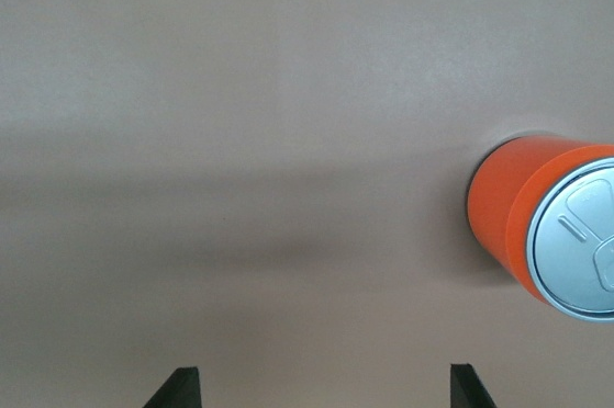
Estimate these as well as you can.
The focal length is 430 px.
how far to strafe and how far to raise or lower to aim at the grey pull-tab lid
right 25.8 cm, then up 1.4 cm

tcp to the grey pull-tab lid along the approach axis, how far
23.6 cm

